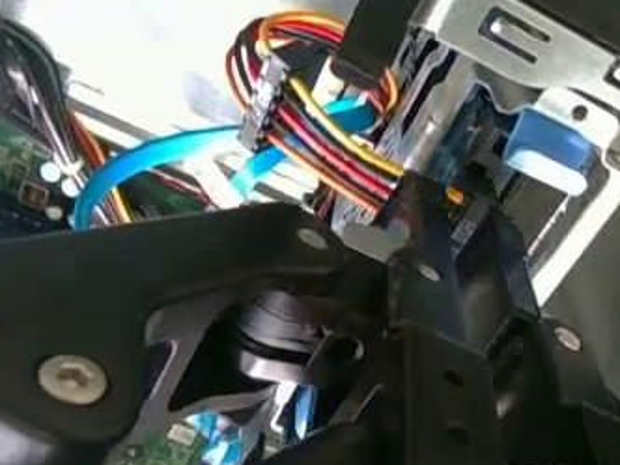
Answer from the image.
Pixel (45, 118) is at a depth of 241 millimetres.
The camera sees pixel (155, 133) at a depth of 325 millimetres.
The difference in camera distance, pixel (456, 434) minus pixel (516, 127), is -63 millimetres.
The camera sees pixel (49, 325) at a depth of 77 millimetres.
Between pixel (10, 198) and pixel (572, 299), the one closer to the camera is pixel (572, 299).
